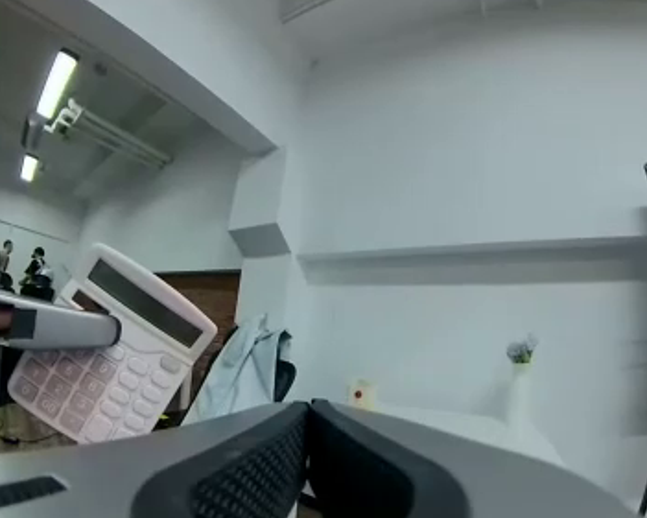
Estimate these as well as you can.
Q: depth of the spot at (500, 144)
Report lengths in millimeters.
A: ~1172mm.
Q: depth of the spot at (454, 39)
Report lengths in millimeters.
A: ~1455mm.
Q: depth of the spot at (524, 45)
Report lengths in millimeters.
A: ~1206mm.
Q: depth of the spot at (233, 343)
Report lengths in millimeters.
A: ~1164mm.
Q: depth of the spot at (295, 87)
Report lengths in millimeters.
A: ~1894mm.
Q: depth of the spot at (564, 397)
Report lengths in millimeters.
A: ~887mm.
